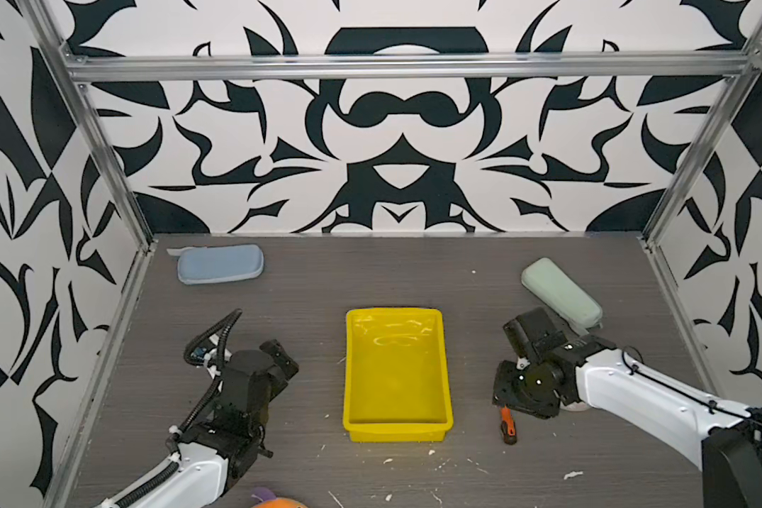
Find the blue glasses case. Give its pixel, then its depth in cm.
(219, 263), 114.6 cm
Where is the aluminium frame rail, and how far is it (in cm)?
(74, 67), 93.9 cm
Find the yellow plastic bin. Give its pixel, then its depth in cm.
(397, 387), 99.3 cm
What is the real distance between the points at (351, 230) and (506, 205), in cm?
36.2
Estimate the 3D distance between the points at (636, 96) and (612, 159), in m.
0.14
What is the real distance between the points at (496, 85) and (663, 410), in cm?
69.5
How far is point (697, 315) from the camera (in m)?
1.14
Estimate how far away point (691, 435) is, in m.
0.50
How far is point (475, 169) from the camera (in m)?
1.15
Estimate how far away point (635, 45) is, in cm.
94.7
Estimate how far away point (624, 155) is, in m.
1.13
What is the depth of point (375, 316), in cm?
102.6
